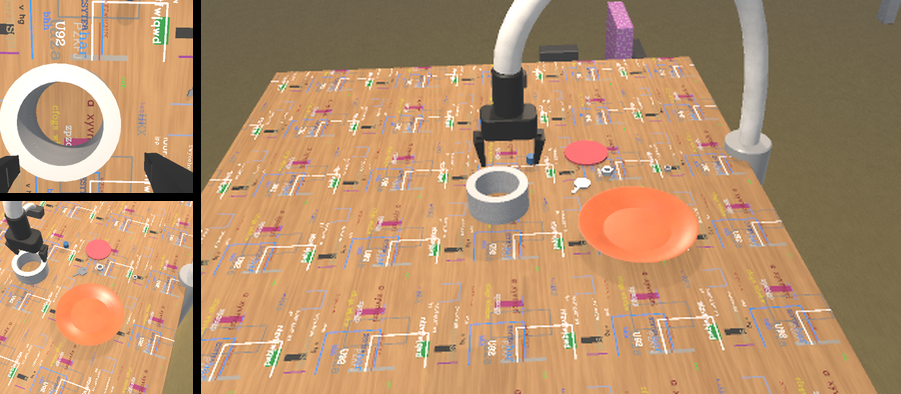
The depth of the spot at pixel 132,60 is 201 millimetres.
Taking depth into account, the spot at pixel 41,11 and the spot at pixel 32,136 are 130 millimetres apart.
The camera is separated from the spot at pixel 14,35 by 201 millimetres.
